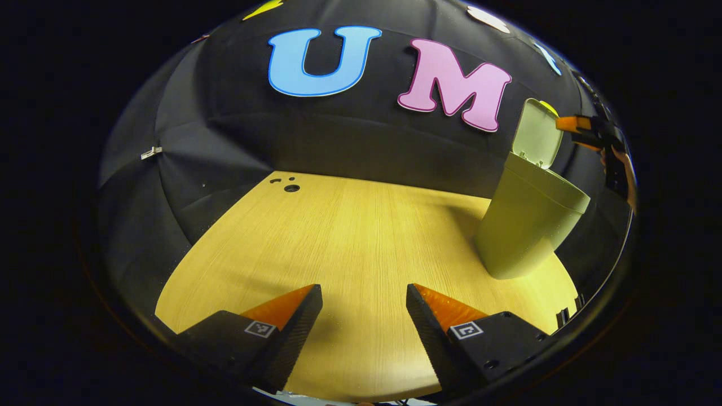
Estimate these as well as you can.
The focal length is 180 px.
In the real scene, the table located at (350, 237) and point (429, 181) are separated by 40 cm, point to point.
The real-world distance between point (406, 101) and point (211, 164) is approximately 72 cm.
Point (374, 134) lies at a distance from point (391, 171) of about 16 cm.
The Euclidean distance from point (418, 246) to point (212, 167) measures 76 cm.
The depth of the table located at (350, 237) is 40 cm.
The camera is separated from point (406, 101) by 42 cm.
